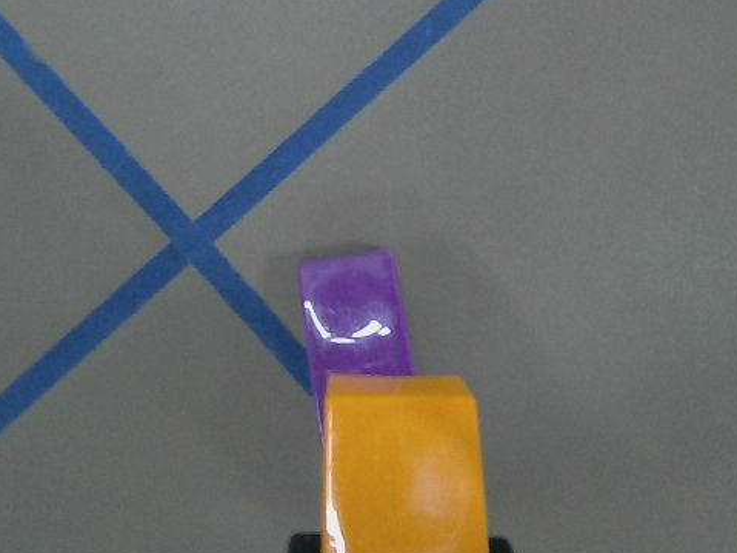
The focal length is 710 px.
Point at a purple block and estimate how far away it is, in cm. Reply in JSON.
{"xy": [354, 319], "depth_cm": 22.6}
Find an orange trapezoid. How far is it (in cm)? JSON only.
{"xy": [402, 461], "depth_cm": 14.6}
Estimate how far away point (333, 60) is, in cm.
24.4
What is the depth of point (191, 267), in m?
0.243
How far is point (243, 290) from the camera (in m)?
0.243
